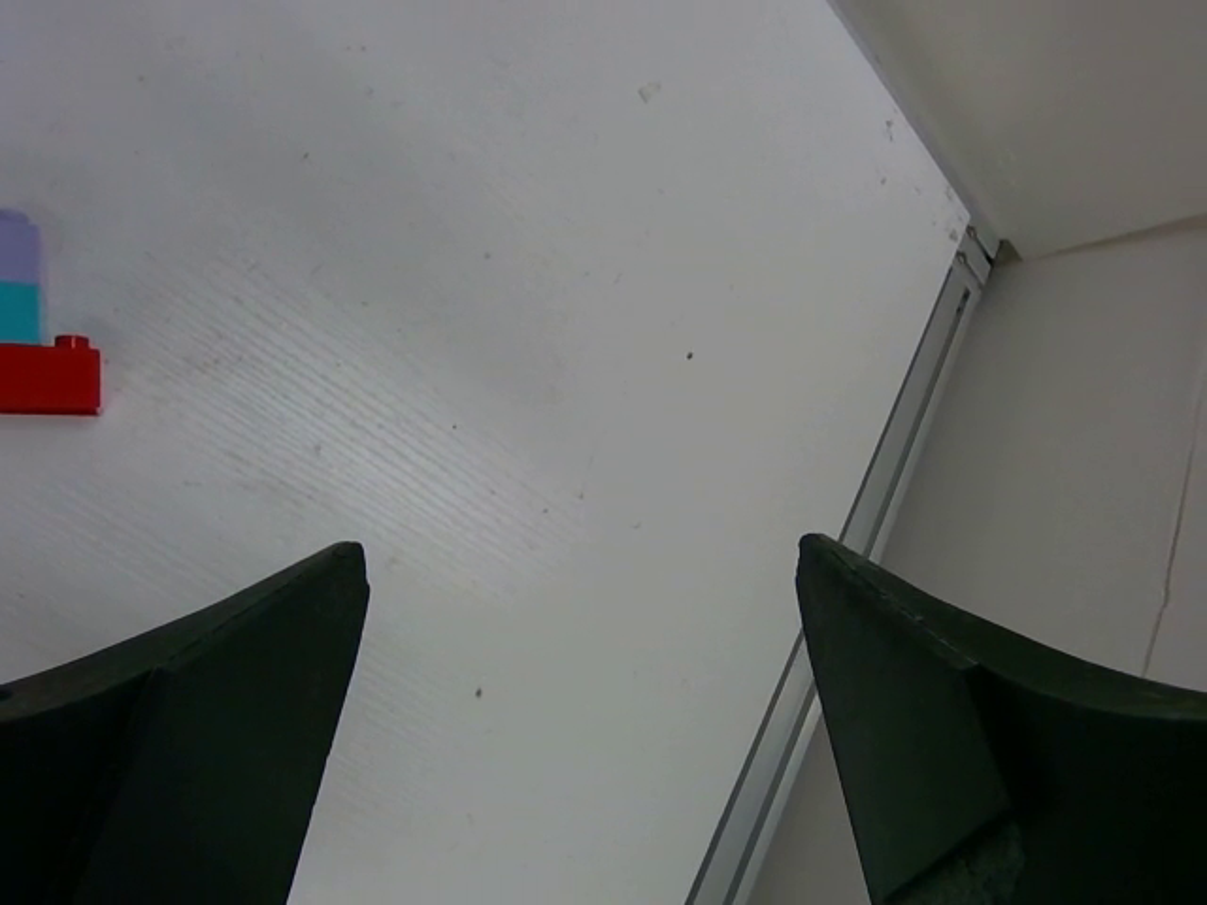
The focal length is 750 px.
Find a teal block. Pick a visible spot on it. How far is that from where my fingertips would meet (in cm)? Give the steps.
Where the fingertips would meet: pixel (581, 554), depth ≈ 14.9 cm
Teal block: pixel (19, 296), depth ≈ 22.9 cm
Ahead = object depth − fingertip depth = 22.9 − 14.9 = 8.0 cm
Right of the fingertips ≈ -17.7 cm
Down from the fingertips ≈ -6.9 cm
Total distance = √(ahead² + right² + down²) = √(8.0² + (-17.7)² + (-6.9)²) = 20.6 cm
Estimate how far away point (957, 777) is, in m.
0.081
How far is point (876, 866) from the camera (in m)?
0.107
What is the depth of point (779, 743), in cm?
46.0
